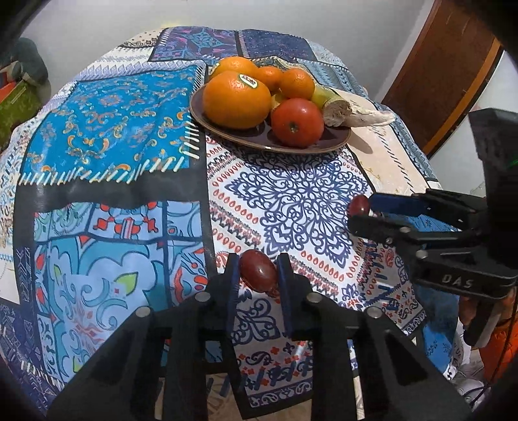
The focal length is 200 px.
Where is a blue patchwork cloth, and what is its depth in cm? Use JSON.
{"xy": [106, 129], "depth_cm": 15.1}
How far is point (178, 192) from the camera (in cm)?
14.1
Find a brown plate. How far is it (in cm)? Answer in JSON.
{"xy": [226, 132], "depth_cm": 17.4}
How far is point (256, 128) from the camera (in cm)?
18.8
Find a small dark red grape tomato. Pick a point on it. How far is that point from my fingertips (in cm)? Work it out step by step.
Where the fingertips would meet: at (259, 260), depth ≈ 13.1 cm
Small dark red grape tomato: at (258, 271), depth ≈ 11.1 cm
Ahead = object depth − fingertip depth = 11.1 − 13.1 = -2.0 cm
Right of the fingertips ≈ -0.1 cm
Down from the fingertips ≈ 0.1 cm
Distance = √(ahead² + right² + down²) = √((-2.0)² + (-0.1)² + 0.1²) = 2.0 cm
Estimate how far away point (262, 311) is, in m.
0.111
